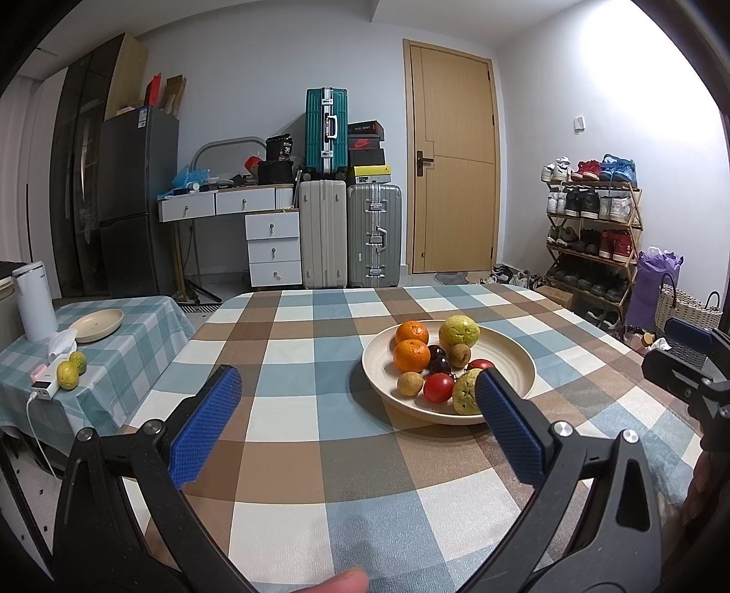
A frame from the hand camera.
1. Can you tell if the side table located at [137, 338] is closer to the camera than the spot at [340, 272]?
Yep
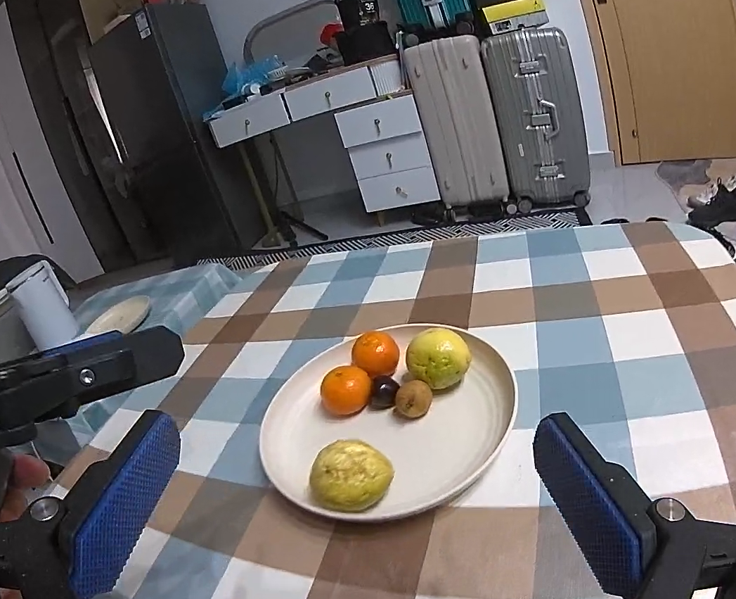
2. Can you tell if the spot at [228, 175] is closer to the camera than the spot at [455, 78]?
Nope
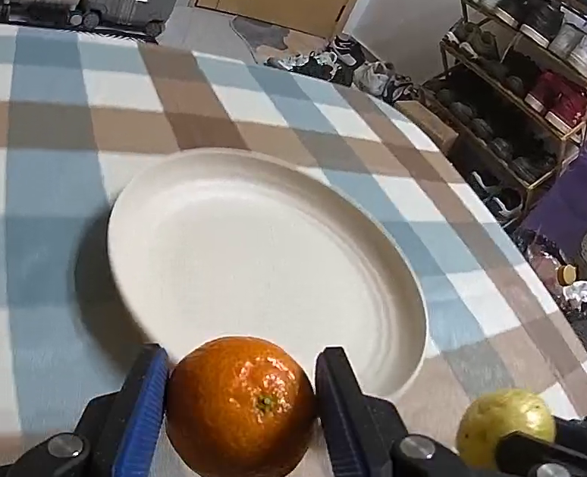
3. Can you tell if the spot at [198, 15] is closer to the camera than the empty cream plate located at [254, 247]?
Nope
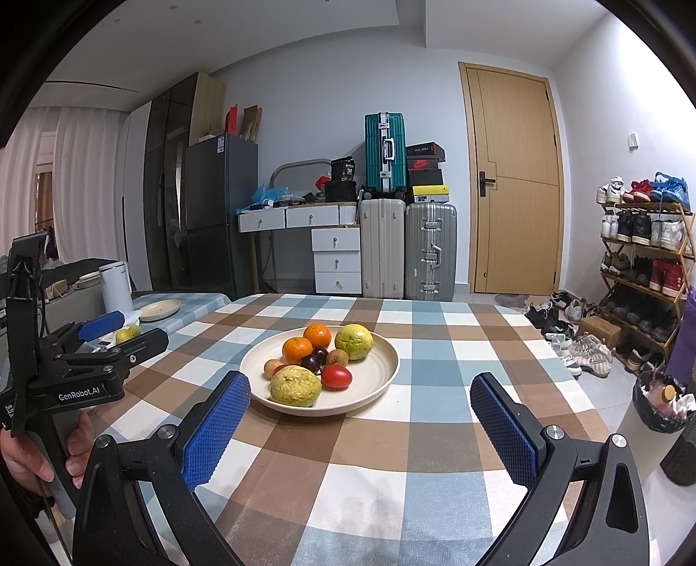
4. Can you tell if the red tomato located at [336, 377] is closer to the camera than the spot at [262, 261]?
Yep
